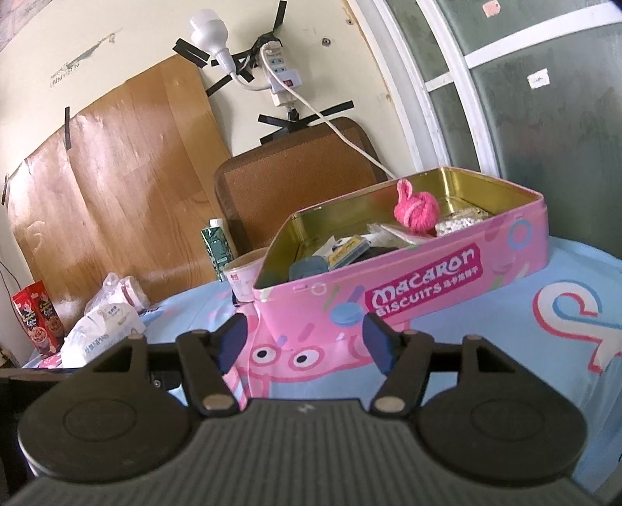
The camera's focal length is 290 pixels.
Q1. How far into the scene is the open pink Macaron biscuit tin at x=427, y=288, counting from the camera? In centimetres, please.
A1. 22.8 cm

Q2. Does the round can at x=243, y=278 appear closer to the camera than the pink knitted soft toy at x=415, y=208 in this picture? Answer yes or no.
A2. no

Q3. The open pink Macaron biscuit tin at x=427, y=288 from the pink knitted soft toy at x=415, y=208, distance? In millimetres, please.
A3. 156 mm

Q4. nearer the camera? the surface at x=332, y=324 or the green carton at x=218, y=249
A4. the surface at x=332, y=324

